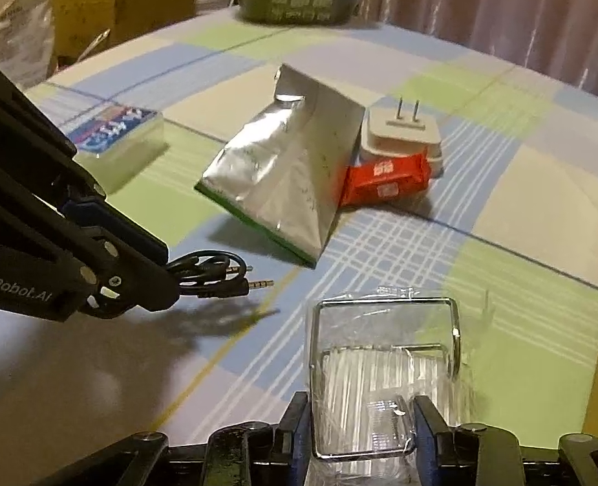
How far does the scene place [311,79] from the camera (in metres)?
0.342

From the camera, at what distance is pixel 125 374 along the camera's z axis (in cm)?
20.8

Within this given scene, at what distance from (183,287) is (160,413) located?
2.21 inches

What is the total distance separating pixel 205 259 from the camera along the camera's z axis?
224mm

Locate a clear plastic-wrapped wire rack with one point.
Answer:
(386, 374)

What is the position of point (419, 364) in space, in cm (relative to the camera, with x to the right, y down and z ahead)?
(3.6, 3.7, 14.1)

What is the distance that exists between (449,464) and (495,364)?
15.3 cm

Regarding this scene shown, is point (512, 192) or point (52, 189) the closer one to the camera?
point (52, 189)

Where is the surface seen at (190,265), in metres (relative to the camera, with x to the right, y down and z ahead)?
(-0.050, 0.009, 0.217)

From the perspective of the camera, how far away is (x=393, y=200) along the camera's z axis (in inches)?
13.01

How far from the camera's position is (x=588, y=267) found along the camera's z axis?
28.7cm

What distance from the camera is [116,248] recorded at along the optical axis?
6.57 inches

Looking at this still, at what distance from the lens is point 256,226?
0.272 metres

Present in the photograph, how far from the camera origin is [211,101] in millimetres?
440

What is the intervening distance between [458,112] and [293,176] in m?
0.249

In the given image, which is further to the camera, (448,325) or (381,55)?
(381,55)

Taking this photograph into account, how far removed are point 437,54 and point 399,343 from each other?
1.875ft

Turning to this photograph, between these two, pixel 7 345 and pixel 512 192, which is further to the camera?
pixel 512 192
